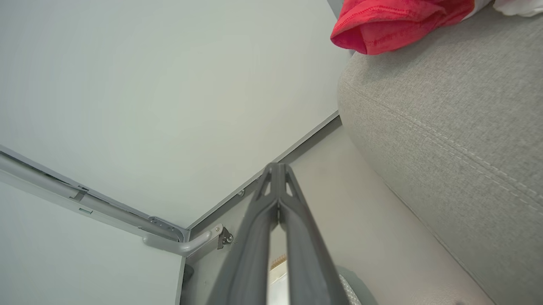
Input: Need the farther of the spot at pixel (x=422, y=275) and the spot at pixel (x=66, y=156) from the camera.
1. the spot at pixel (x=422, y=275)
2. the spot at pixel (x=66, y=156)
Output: 2
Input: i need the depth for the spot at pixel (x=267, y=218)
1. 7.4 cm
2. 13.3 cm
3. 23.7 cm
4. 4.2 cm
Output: 1
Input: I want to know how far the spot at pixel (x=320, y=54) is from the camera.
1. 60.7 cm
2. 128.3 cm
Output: 1
